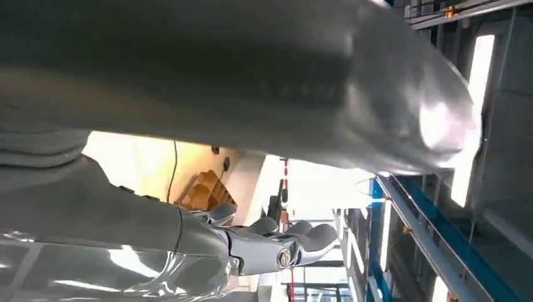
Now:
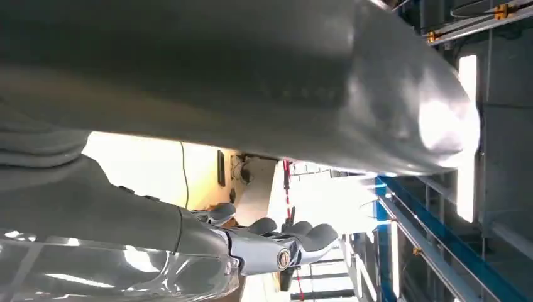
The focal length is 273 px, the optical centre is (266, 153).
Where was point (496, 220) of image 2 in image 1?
[489, 206]
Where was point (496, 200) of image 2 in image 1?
[492, 187]
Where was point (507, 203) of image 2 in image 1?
[502, 191]
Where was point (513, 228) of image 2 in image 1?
[503, 215]
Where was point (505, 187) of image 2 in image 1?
[503, 175]
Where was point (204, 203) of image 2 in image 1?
[194, 170]
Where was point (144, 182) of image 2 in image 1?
[129, 146]
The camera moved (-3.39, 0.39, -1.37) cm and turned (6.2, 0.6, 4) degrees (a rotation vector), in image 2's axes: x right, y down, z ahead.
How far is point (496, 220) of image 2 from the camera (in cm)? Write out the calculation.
Match in image 1: (489, 206)
Lens distortion: small
Corrected for the turn = (489, 206) rotated by (-6.2, -0.6, -4) degrees = (494, 221)
Parallax in x = 494 − 496 = -2 px, too small to triangulate
Depth by eye ≈ 240.4 cm
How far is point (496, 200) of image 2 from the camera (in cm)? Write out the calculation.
Match in image 1: (492, 187)
Lens distortion: small
Corrected for the turn = (492, 187) rotated by (-6.2, -0.6, -4) degrees = (494, 201)
Parallax in x = 494 − 496 = -2 px, too small to triangulate
Depth by eye ≈ 239.1 cm
